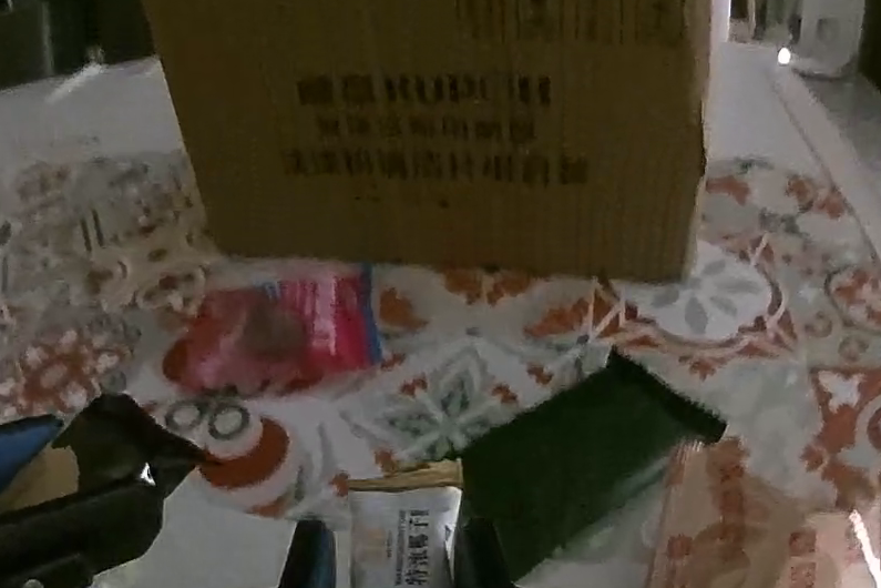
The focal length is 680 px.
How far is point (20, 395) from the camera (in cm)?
27.7
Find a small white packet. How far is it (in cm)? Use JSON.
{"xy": [405, 519], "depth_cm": 12.2}
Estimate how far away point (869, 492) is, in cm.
18.4
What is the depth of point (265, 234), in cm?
32.3
